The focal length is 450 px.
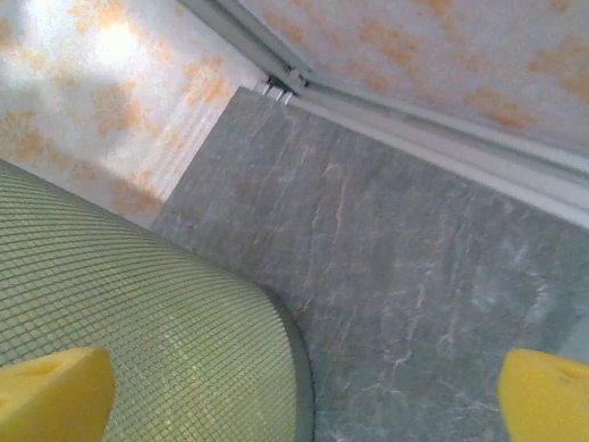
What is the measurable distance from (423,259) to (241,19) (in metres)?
0.303

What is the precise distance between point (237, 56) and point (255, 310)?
1.010 ft

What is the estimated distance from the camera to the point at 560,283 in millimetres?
214

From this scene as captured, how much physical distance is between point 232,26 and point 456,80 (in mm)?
241

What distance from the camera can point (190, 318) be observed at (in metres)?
0.230

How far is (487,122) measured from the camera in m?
0.319

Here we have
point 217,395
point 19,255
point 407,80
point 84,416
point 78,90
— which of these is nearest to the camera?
point 84,416

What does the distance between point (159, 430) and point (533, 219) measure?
0.686 ft

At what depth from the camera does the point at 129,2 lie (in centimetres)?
40.4

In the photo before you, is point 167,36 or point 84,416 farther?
point 167,36

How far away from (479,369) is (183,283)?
0.161 m

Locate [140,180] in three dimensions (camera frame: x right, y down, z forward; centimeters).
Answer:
(-16.7, -4.5, 48.2)

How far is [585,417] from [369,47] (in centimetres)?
31.5

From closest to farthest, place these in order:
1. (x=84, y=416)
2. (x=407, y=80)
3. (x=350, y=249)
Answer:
(x=84, y=416)
(x=350, y=249)
(x=407, y=80)

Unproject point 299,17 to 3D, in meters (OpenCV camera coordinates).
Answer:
(0.004, -0.171, 0.365)

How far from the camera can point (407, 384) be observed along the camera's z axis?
246mm

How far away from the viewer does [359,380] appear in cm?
26.7

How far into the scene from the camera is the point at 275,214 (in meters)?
0.372

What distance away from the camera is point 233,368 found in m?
0.239

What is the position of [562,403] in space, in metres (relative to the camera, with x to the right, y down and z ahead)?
(0.044, 0.030, 0.073)

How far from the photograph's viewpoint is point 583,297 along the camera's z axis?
205 mm

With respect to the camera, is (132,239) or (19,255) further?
(132,239)

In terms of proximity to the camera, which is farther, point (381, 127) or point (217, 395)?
point (381, 127)
